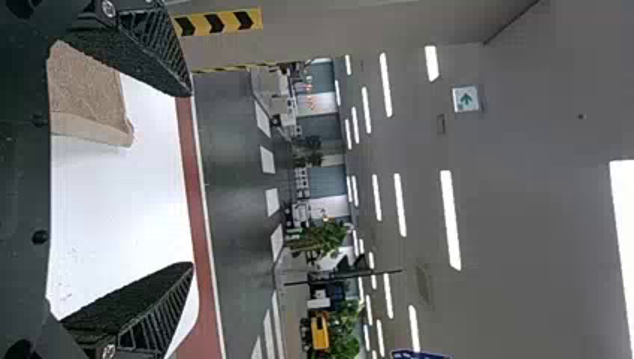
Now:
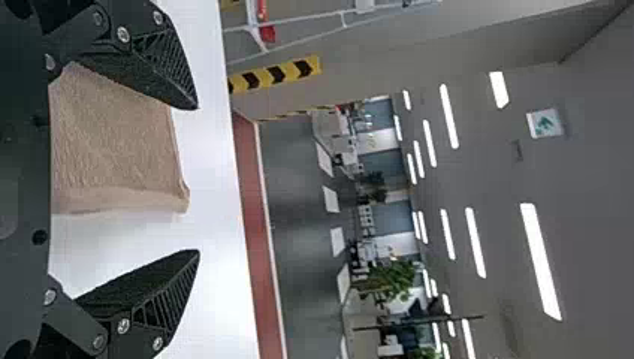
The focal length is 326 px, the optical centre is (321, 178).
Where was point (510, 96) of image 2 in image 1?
[440, 71]
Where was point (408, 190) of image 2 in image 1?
[344, 155]
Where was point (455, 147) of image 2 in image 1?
[389, 115]
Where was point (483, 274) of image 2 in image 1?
[404, 234]
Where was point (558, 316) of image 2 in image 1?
[459, 268]
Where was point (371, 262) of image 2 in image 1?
[304, 223]
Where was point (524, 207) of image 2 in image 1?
[442, 174]
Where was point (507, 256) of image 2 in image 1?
[425, 218]
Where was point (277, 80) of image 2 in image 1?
[215, 29]
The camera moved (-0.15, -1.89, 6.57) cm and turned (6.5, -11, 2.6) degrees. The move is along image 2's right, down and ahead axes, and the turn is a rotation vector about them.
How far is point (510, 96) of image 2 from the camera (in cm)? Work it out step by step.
In image 1: (440, 71)
Lens distortion: small
Corrected for the turn = (440, 71) rotated by (-6.5, 11, -2.6) degrees = (507, 96)
Shift in x = 507 - 510 = -3 px, too small to triangulate
Depth by eye ≈ 366.9 cm
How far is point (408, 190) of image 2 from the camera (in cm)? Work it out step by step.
In image 1: (344, 155)
Lens distortion: small
Corrected for the turn = (344, 155) rotated by (-6.5, 11, -2.6) degrees = (408, 189)
Shift in y = 189 - 190 = -1 px, too small to triangulate
Depth by eye ≈ 1043.1 cm
